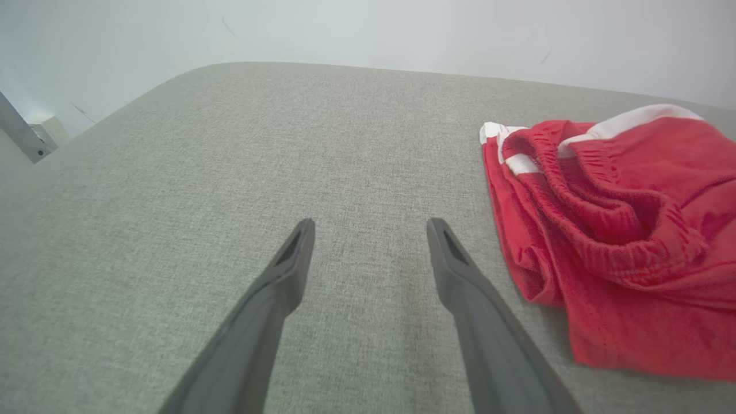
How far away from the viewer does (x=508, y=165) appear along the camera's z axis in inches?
7.37

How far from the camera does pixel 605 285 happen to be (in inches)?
5.23

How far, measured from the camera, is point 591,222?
0.136 meters

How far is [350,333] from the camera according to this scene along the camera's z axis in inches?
5.35

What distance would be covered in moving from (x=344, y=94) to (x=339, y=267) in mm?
210

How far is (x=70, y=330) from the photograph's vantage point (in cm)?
13.4

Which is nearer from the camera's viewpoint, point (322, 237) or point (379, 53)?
point (322, 237)

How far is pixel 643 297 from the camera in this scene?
5.02 inches

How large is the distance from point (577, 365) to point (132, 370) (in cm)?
21.0

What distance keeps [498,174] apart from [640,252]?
10.1 centimetres

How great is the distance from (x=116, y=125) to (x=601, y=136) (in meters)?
0.411

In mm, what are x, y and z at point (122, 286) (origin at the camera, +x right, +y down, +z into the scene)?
(-138, 36, 149)

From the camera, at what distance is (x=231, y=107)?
0.276 metres

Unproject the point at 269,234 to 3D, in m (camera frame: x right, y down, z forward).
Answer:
(-0.061, 0.008, 0.169)

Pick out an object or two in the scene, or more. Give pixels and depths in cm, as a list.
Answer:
- garment [614, 230]: 12.7 cm

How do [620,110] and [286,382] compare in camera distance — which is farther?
[620,110]

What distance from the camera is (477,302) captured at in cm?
7.5

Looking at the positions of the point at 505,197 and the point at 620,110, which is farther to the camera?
the point at 620,110
